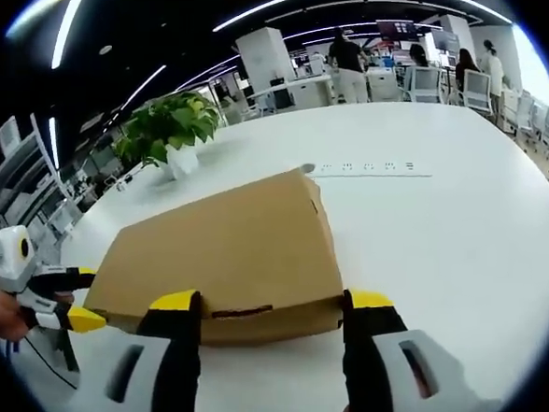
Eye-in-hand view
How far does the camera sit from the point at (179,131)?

505 millimeters from the camera.

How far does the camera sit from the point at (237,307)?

103 millimeters from the camera.

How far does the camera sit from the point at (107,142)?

4012 millimeters from the camera.

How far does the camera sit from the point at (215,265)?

136 millimeters from the camera.

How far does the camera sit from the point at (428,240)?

183 millimeters from the camera.

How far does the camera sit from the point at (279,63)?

4038 millimeters from the camera.

